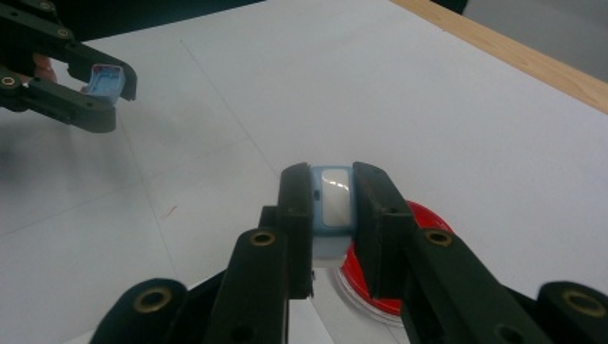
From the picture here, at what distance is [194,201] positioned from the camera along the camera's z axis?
22.7 cm

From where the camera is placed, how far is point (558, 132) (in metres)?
0.28

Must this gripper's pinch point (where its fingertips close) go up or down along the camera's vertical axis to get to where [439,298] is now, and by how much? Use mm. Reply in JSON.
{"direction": "down", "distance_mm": 16}

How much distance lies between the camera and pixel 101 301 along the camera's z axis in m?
0.18

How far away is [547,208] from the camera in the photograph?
8.83 inches

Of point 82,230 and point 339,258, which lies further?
point 82,230

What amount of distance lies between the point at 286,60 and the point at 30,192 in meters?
0.26

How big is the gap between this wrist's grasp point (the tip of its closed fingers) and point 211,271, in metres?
0.12

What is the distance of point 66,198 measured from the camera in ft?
0.75

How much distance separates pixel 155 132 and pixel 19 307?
5.92 inches

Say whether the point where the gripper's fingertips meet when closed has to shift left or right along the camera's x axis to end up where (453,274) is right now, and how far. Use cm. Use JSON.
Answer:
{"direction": "right", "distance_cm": 2.0}

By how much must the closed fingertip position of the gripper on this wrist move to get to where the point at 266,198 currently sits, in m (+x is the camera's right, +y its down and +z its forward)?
(-0.036, 0.013, 0.117)

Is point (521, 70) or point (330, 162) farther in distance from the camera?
point (521, 70)

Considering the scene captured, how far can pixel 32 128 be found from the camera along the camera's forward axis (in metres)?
0.27

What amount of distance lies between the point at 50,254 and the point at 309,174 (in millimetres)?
202

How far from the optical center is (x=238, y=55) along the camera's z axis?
1.155ft

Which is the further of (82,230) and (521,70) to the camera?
(521,70)

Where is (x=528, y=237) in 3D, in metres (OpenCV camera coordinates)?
(0.153, 0.045, 0.210)

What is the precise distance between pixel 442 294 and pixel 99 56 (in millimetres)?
219

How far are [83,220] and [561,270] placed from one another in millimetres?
319

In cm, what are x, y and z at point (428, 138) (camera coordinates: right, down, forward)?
(10.8, -2.9, 27.0)

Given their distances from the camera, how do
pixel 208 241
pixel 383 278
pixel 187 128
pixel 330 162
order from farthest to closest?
pixel 187 128
pixel 330 162
pixel 208 241
pixel 383 278

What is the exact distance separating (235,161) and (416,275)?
0.671ft

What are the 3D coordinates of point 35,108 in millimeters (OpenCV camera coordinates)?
(-144, -34, 166)

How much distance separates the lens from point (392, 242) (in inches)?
2.96

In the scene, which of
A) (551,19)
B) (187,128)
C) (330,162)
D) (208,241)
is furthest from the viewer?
(551,19)

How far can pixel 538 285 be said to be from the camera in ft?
0.62
